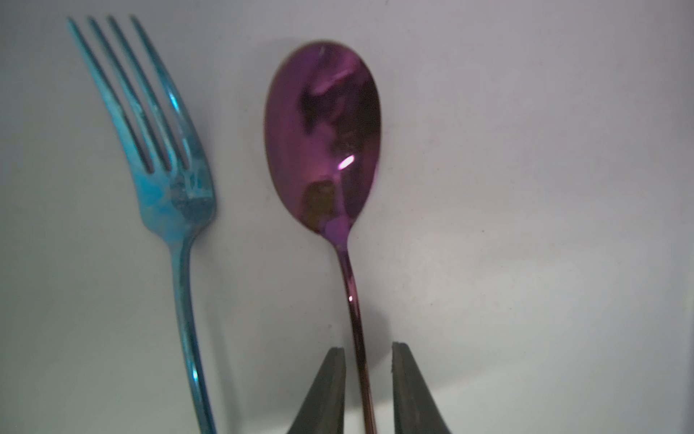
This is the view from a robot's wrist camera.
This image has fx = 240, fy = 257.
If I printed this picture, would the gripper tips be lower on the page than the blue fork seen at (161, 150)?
Yes.
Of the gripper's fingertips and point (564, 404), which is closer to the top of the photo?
The gripper's fingertips.
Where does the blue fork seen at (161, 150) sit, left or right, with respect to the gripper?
Left.
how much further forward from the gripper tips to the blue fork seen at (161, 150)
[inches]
About 0.5 in.
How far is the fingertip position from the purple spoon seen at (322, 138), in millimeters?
About 76 mm.
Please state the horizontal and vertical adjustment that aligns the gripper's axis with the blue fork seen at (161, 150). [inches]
2.3 in to the left, 2.8 in up.
